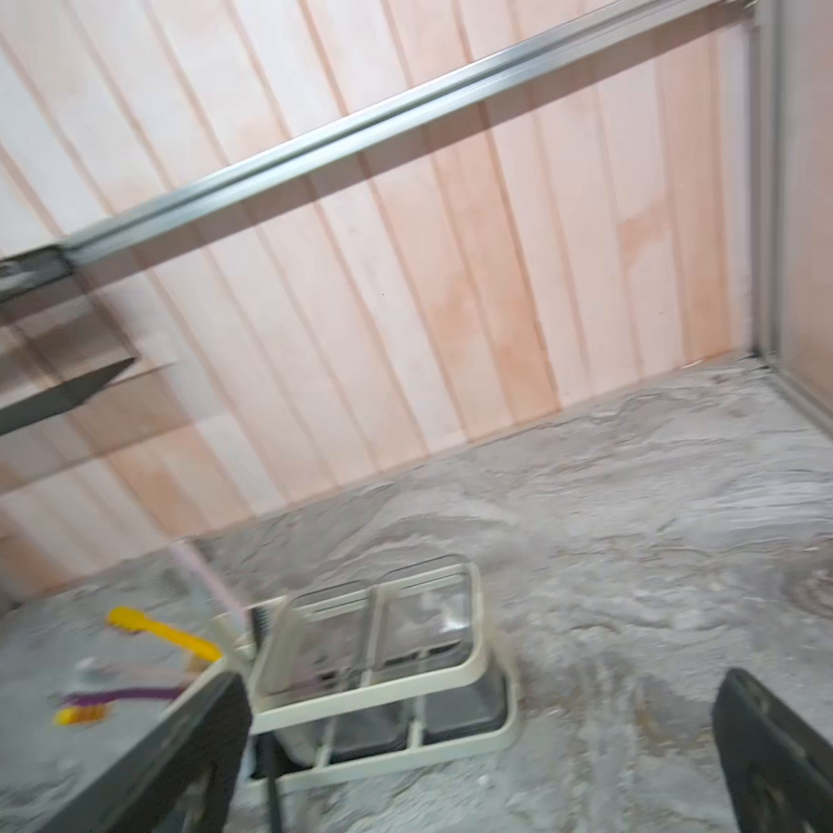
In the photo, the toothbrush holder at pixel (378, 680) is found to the left of the gripper.
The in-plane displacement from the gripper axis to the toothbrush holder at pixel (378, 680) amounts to 74 mm to the left and 205 mm down.
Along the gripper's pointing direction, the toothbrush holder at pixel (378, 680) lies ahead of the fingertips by 160 mm.
